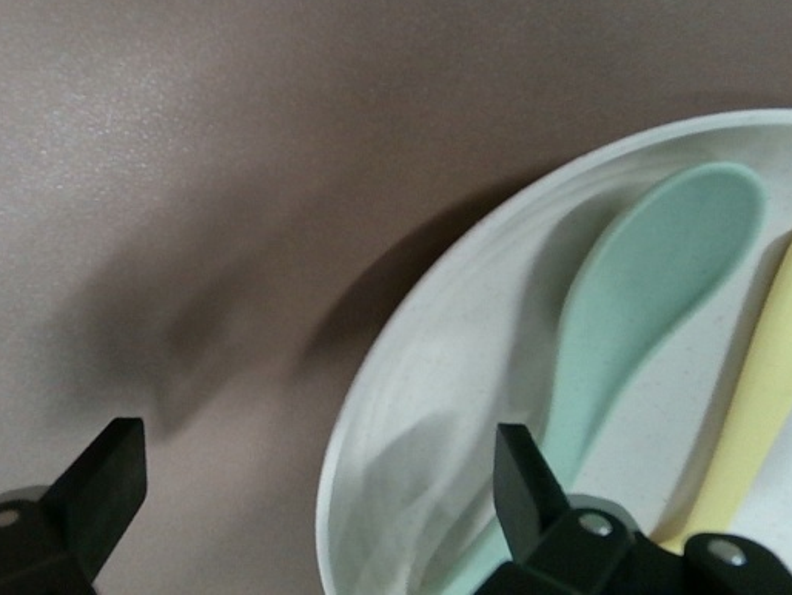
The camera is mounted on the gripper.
Using depth, how far is the spoon near (671, 248) from the plate near (458, 364)?

about 6.0 centimeters

Can u tell how long the spoon near (671, 248) is

about 7.3 centimeters

